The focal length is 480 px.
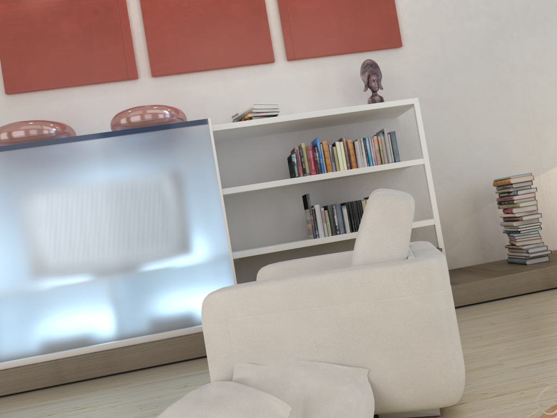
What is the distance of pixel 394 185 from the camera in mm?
4083

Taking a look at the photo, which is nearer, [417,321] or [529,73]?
[417,321]

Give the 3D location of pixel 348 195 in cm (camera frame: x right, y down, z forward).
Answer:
(59, -12, 403)

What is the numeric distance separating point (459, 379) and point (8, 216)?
9.10 ft

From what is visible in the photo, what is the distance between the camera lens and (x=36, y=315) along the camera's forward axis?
305 cm

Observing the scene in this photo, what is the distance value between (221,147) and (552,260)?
2.72 metres

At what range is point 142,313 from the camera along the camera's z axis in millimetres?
3128

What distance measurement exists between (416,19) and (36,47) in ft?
10.3

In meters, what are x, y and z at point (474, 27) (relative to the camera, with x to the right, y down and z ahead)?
(1.72, -1.60, 4.25)

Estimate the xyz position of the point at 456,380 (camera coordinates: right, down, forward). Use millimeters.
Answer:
(605, 583, 1644)

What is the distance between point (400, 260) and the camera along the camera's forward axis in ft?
5.66

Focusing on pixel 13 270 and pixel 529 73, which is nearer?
pixel 13 270

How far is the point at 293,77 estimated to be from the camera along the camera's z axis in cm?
403

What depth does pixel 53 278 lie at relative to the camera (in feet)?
10.1

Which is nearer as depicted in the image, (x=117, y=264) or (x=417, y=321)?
(x=417, y=321)

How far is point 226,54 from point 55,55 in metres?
1.33

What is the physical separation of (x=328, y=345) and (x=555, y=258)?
113 inches

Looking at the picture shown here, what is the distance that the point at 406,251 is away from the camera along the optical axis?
1.79m

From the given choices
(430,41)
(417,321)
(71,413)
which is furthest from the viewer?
(430,41)

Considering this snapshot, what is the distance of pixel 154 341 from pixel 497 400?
209cm

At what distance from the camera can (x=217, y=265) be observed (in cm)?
320

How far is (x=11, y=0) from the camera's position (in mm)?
3746

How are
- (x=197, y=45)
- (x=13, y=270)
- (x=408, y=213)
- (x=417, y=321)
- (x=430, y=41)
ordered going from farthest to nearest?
(x=430, y=41)
(x=197, y=45)
(x=13, y=270)
(x=408, y=213)
(x=417, y=321)
